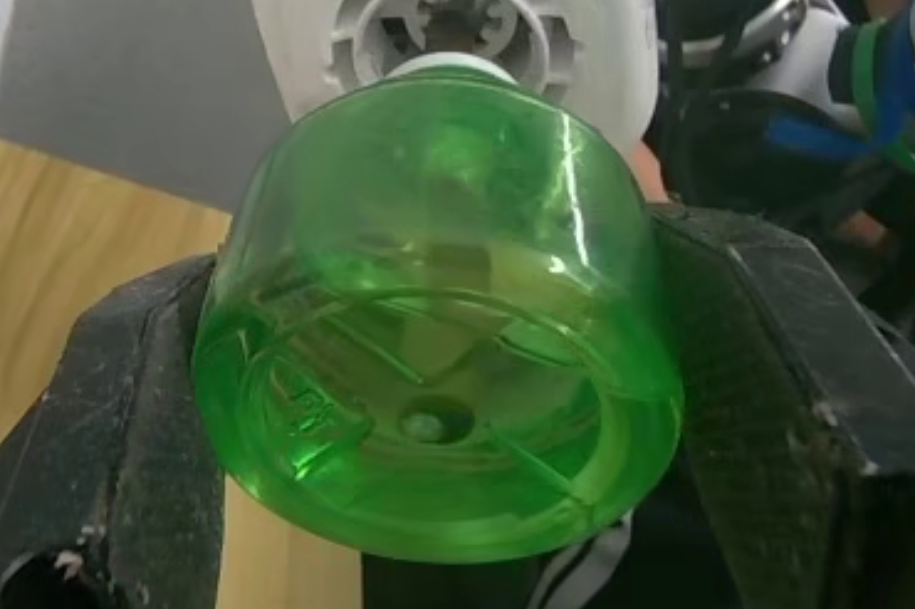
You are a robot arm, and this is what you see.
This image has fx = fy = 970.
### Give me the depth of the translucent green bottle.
About 0.086 metres

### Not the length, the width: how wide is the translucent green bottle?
About 0.044 metres

